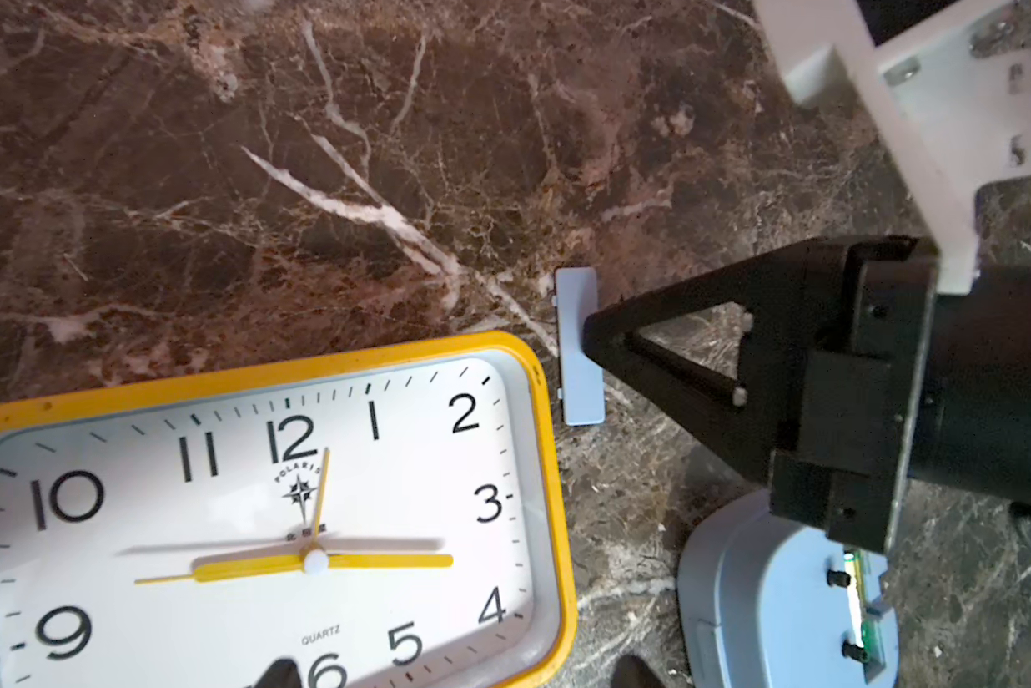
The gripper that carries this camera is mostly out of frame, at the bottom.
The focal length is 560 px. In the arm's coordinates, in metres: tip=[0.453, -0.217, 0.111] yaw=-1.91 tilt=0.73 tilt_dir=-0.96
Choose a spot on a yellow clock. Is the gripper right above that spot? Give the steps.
Yellow clock: at (256, 578)
Going straight down, the gripper lands at: (345, 593)
Error right in the picture ≈ -0.023 m
Error up in the picture ≈ 0.006 m
Picture right, in the arm's axes = (cos(yaw), sin(yaw)) = (cos(-1.91), sin(-1.91)) = (-0.333, -0.943)
Picture up, in the arm's axes = (-sin(yaw), cos(yaw)) = (0.943, -0.333)
Move = error right × picture right + error up × picture up = -0.023 × (-0.333, -0.943) + 0.006 × (0.943, -0.333) = (0.013, 0.020) m
Target = tip + move = (0.453, -0.217) + (0.013, 0.020) = (0.466, -0.197) m
Length of the move = √(0.013² + 0.020²) = 0.024 m
Lined up (within 0.02 m)? 0.024 ≥ 0.02, so no
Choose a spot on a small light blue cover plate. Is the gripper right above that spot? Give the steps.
Small light blue cover plate: at (571, 355)
Going straight down, the gripper lands at: (345, 593)
Error right in the picture ≈ 0.099 m
Error up in the picture ≈ 0.068 m
Picture right, in the arm's axes = (cos(yaw), sin(yaw)) = (cos(-1.91), sin(-1.91)) = (-0.333, -0.943)
Picture up, in the arm's axes = (-sin(yaw), cos(yaw)) = (0.943, -0.333)
Move = error right × picture right + error up × picture up = 0.099 × (-0.333, -0.943) + 0.068 × (0.943, -0.333) = (0.031, -0.116) m
Target = tip + move = (0.453, -0.217) + (0.031, -0.116) = (0.484, -0.333) m
Length of the move = √(0.031² + (-0.116)²) = 0.120 m
Lined up (within 0.02 m)? 0.120 ≥ 0.02, so no
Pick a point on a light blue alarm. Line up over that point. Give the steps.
Light blue alarm: at (784, 645)
Going straight down, the gripper lands at: (345, 593)
Error right in the picture ≈ 0.169 m
Error up in the picture ≈ -0.037 m
Picture right, in the arm's axes = (cos(yaw), sin(yaw)) = (cos(-1.91), sin(-1.91)) = (-0.333, -0.943)
Picture up, in the arm's axes = (-sin(yaw), cos(yaw)) = (0.943, -0.333)
Move = error right × picture right + error up × picture up = 0.169 × (-0.333, -0.943) + (-0.037) × (0.943, -0.333) = (-0.091, -0.147) m
Target = tip + move = (0.453, -0.217) + (-0.091, -0.147) = (0.362, -0.364) m
Length of the move = √((-0.091)² + (-0.147)²) = 0.173 m
Lined up to begin with (within 0.02 m)? 0.173 ≥ 0.02, so no
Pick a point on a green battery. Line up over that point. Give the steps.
Green battery: at (860, 611)
Going straight down, the gripper lands at: (345, 593)
Error right in the picture ≈ 0.220 m
Error up in the picture ≈ -0.033 m
Picture right, in the arm's axes = (cos(yaw), sin(yaw)) = (cos(-1.91), sin(-1.91)) = (-0.333, -0.943)
Picture up, in the arm's axes = (-sin(yaw), cos(yaw)) = (0.943, -0.333)
Move = error right × picture right + error up × picture up = 0.220 × (-0.333, -0.943) + (-0.033) × (0.943, -0.333) = (-0.104, -0.196) m
Target = tip + move = (0.453, -0.217) + (-0.104, -0.196) = (0.349, -0.413) m
Length of the move = √((-0.104)² + (-0.196)²) = 0.222 m
Lined up to begin with (within 0.02 m)? 0.222 ≥ 0.02, so no
